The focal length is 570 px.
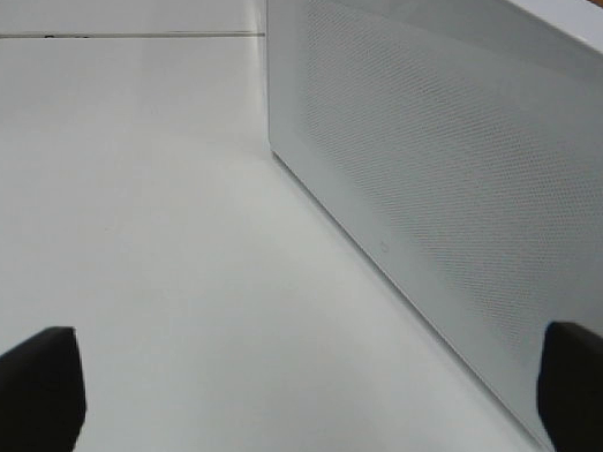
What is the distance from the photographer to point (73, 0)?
2.414ft

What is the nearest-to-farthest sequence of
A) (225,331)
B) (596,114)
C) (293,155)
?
(596,114) → (225,331) → (293,155)

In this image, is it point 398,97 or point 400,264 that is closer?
point 398,97

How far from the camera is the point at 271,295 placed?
0.436 metres

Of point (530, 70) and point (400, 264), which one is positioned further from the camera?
point (400, 264)

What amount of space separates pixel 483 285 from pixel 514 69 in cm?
13.5

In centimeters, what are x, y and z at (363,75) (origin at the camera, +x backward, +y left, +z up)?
(-36.3, -4.0, 9.6)

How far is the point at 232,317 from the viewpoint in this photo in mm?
423

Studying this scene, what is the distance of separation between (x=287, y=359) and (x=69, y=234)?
0.703ft

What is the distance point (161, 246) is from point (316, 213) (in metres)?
0.132

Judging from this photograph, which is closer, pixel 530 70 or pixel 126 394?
pixel 530 70

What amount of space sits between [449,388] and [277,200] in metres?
0.215

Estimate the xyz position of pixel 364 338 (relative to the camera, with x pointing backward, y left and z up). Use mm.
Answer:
(-412, -46, -81)

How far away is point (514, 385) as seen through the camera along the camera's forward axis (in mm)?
359

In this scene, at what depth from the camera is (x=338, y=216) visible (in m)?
0.479

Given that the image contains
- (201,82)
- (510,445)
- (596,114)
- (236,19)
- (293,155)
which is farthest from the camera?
(236,19)

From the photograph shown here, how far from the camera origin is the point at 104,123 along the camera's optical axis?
0.573m

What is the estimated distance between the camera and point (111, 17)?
2.326 feet

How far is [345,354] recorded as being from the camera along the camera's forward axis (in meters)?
0.403

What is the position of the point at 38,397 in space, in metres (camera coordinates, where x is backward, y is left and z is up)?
(-0.103, 0.047, -0.030)

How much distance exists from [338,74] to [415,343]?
19.8 cm

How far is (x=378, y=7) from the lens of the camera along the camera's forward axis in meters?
0.325

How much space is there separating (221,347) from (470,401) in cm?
17.4
